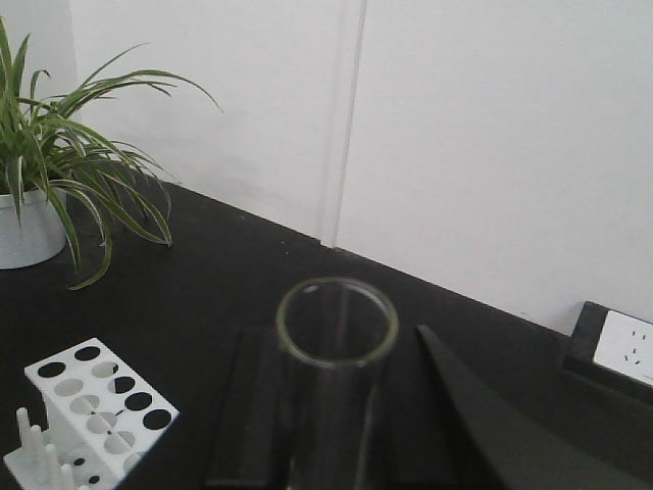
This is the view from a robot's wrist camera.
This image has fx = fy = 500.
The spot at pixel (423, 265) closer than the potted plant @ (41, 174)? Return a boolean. False
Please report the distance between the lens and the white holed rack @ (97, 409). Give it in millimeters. 439 millimetres.
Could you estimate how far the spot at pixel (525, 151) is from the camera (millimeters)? 730 millimetres.
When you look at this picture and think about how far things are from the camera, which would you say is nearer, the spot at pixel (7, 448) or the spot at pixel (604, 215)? The spot at pixel (7, 448).
